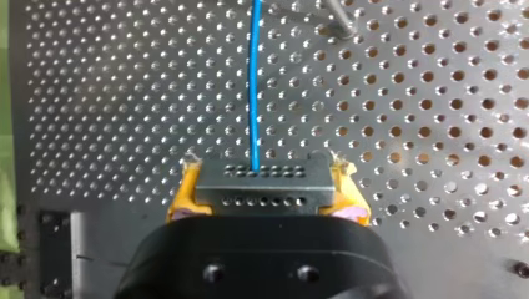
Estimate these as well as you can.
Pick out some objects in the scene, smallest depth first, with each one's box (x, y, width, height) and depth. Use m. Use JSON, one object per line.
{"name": "black metal bracket", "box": [195, 152, 141, 64], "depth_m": 0.115}
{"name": "black metal bracket", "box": [40, 211, 32, 88], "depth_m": 0.418}

